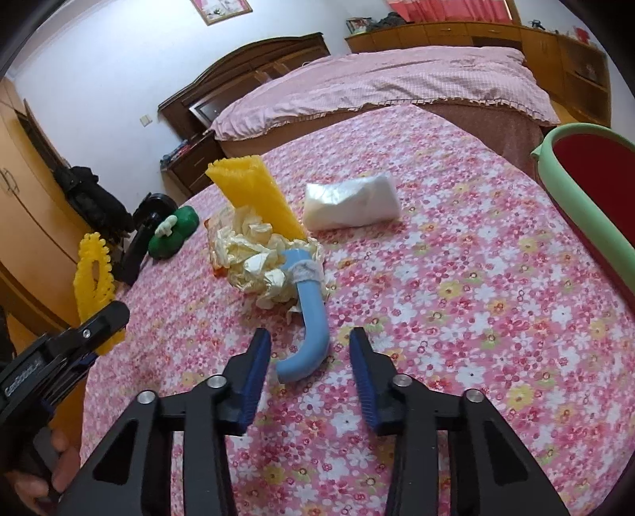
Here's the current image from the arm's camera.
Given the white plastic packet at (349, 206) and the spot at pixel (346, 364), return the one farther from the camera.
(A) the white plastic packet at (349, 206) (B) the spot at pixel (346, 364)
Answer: A
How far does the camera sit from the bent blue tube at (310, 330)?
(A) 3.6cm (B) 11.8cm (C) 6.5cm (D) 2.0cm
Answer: B
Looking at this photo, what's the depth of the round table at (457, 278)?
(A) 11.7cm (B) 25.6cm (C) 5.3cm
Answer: A
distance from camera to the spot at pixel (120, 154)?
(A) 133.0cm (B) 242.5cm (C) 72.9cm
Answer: A
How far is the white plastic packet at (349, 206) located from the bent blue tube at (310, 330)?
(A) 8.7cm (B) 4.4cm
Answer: A
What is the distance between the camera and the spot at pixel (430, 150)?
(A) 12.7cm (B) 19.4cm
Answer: B
